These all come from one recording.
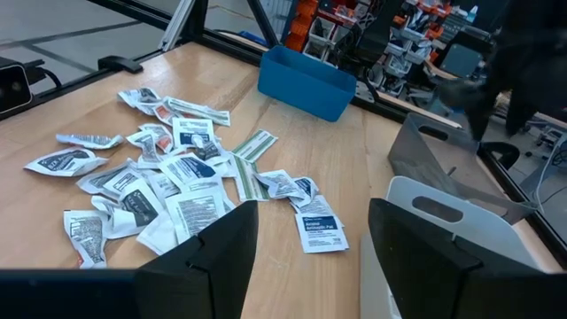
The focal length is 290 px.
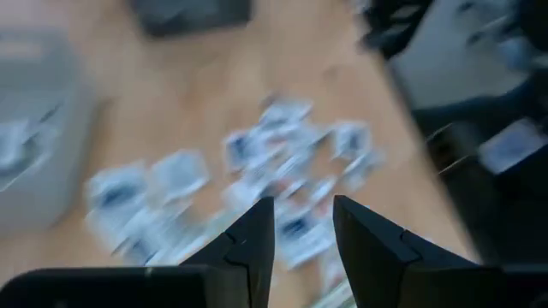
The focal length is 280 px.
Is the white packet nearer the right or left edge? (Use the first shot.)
Left.

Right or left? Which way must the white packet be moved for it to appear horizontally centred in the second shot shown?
Right.

